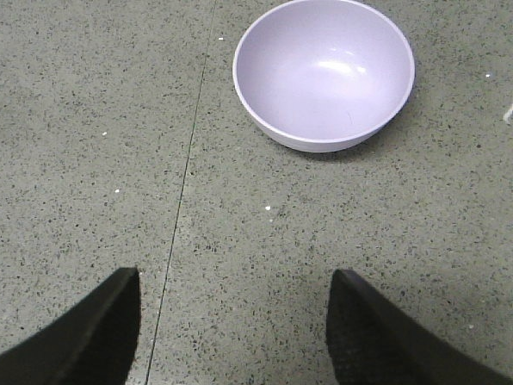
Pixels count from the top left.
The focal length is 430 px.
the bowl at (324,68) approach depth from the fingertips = 288 millimeters
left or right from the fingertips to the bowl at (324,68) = right
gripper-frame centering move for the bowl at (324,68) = 79 millimeters right, 38 millimeters up
